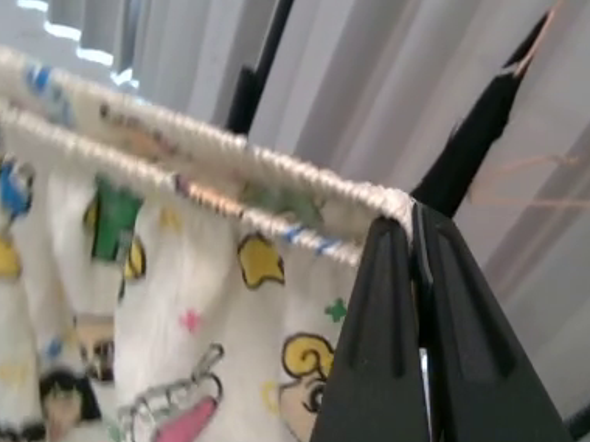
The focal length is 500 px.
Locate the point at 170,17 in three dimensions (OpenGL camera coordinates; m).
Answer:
(-0.364, 0.605, -1.574)

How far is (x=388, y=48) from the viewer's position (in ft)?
3.807

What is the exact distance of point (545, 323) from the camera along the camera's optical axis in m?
1.070

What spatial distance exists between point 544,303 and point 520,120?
0.414m

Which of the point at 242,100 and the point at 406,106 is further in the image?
the point at 406,106

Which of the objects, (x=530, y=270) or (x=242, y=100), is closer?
(x=242, y=100)

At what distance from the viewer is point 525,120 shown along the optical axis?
3.229 feet

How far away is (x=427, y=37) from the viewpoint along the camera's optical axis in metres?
1.087

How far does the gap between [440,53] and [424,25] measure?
71 millimetres

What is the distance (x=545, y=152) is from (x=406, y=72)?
0.369 m

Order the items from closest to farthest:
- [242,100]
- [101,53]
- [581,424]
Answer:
1. [581,424]
2. [242,100]
3. [101,53]

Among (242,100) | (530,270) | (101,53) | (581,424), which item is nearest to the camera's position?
(581,424)

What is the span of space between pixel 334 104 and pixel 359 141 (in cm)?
12.0

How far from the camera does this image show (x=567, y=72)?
0.907 meters

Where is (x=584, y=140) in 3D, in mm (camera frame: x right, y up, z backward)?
(568, 160, -919)

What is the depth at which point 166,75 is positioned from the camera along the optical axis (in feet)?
5.445

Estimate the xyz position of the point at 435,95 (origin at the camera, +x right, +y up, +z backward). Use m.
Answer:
(0.319, 0.285, -1.113)

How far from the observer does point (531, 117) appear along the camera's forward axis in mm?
977

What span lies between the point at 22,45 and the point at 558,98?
185.4 centimetres

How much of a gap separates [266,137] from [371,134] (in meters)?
0.348

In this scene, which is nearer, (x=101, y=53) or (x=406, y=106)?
(x=406, y=106)

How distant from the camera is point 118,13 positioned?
1.862m

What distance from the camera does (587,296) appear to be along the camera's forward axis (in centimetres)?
99.0
